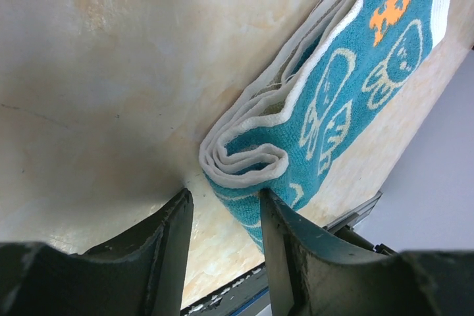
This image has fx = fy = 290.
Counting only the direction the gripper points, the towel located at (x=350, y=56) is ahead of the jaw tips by 6.6 cm.
